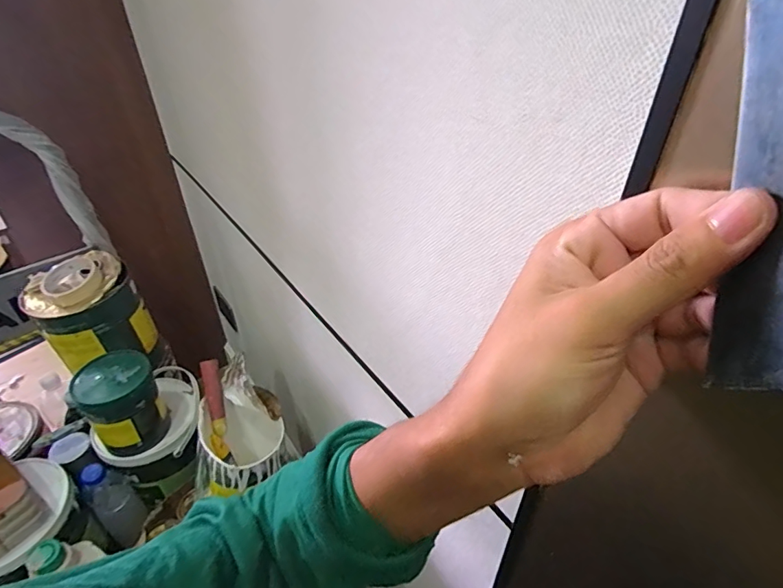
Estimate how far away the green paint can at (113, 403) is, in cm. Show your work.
Endpoints: (97, 357), (140, 454)
Real size ≈ 16.3 cm
Size in pixels = √((140 − 97)² + (454 − 357)²) = 106 px
Focal length ≈ 460 px
Distance from the camera = focal length × real size / size in pixels = 460 × 16.3 / 106 = 70.7 cm
